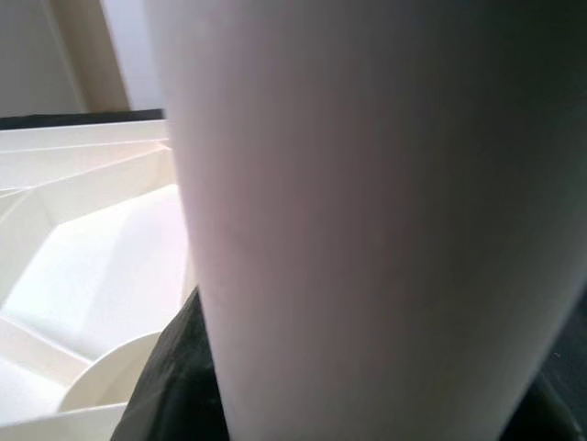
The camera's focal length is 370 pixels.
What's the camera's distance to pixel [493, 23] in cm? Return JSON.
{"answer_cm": 4.4}
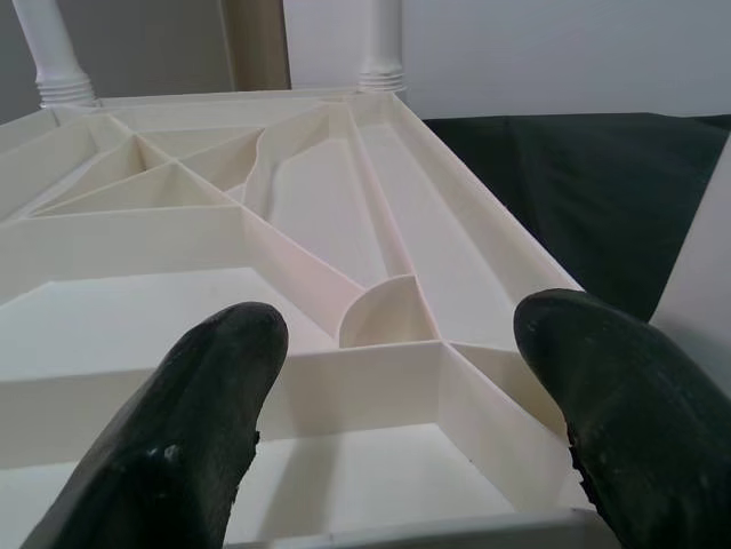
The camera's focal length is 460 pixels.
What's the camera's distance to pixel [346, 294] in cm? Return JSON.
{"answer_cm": 14.3}
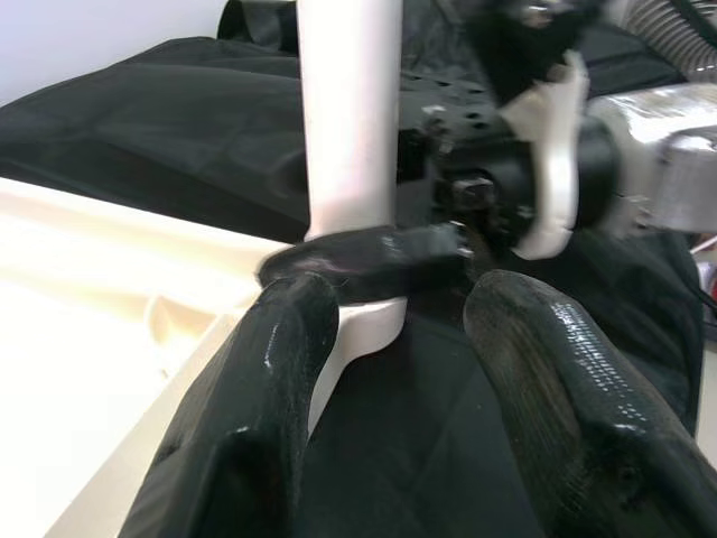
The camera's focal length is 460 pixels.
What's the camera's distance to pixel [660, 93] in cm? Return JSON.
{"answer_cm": 16.7}
